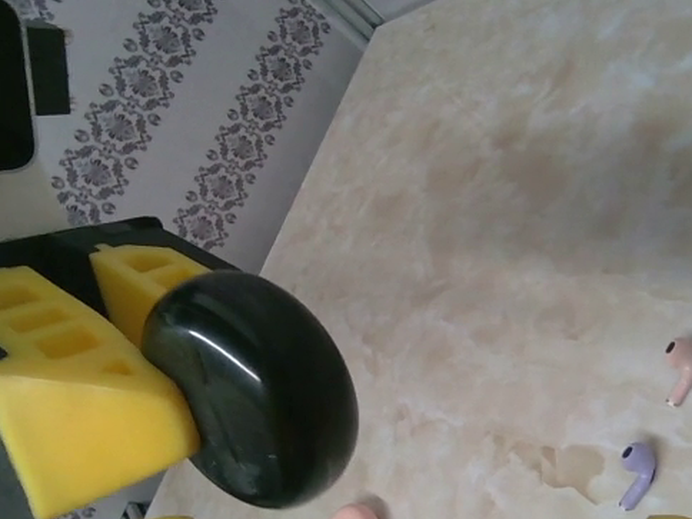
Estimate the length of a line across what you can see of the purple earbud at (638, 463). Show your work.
True size ≈ 3.0 cm
Opposite edges: (636, 504), (640, 441)
Size in pixels = √((640 - 636)² + (504 - 441)²) = 63 px
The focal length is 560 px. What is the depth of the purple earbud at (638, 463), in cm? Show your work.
Distance from the camera = focal length · true size / size in pixels = 560 · 3.0 / 63 = 26.7 cm
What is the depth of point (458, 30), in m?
0.580
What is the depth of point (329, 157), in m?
0.692
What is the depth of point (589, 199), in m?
0.363
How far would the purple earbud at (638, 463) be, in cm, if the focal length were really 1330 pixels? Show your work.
Distance from the camera = focal length · true size / size in pixels = 1330 · 3.0 / 63 = 63.3 cm
